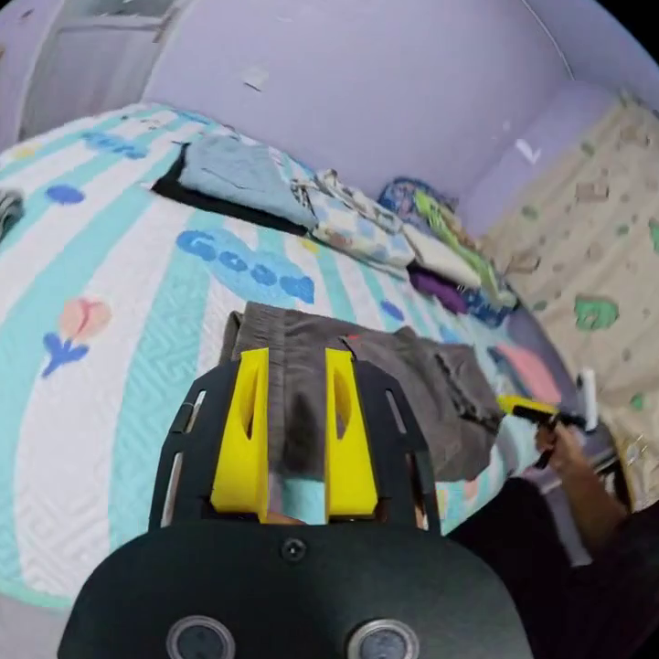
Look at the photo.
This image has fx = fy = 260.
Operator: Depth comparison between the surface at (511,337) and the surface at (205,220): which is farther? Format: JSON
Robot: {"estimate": "surface at (511,337)"}
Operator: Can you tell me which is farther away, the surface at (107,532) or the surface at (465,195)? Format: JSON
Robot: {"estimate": "surface at (465,195)"}
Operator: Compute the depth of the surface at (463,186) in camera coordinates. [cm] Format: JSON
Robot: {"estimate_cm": 197.0}
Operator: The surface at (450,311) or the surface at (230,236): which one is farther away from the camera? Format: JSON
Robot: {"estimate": "surface at (450,311)"}
